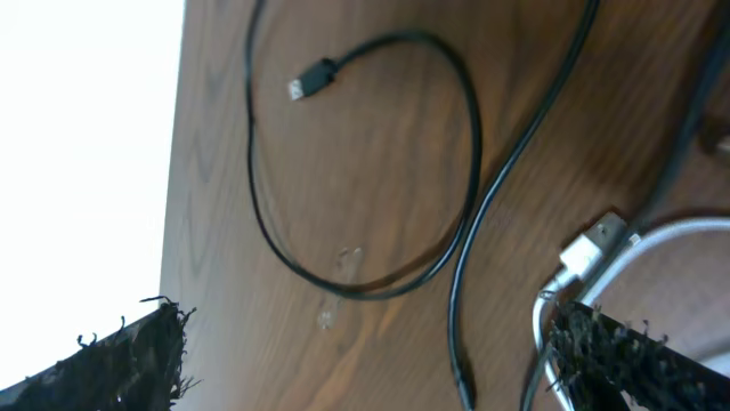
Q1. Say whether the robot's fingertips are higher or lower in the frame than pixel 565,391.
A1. Higher.

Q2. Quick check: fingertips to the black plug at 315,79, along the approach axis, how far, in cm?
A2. 17.2 cm.

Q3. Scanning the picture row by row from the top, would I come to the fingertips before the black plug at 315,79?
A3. No.

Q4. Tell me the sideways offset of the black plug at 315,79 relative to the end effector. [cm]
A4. Left by 3.0 cm.

